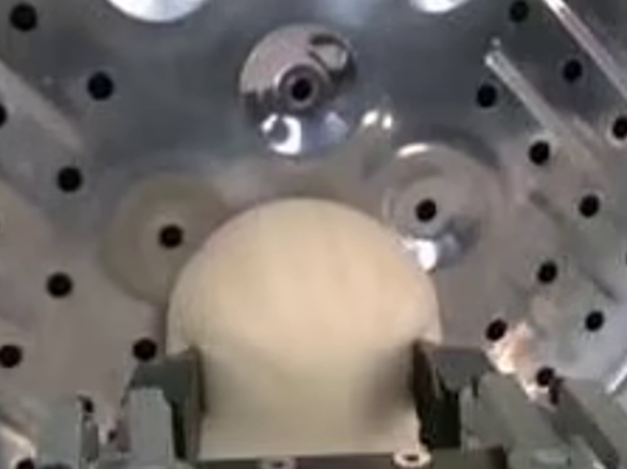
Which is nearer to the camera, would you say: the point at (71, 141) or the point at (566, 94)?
The point at (71, 141).
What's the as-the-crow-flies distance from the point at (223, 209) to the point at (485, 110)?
3 inches.
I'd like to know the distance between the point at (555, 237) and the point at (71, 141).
6 inches.
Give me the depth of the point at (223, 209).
10 inches.
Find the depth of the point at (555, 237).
11 inches.
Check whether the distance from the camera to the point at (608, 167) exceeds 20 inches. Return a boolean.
False
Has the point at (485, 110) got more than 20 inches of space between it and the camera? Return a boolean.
False
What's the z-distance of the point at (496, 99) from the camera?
10 inches.
